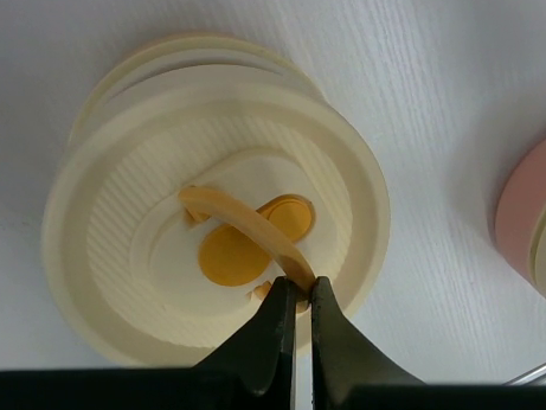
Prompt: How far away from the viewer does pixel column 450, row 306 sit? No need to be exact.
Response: approx. 32 cm

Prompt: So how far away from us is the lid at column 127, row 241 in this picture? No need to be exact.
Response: approx. 16 cm

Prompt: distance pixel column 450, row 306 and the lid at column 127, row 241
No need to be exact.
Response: approx. 25 cm

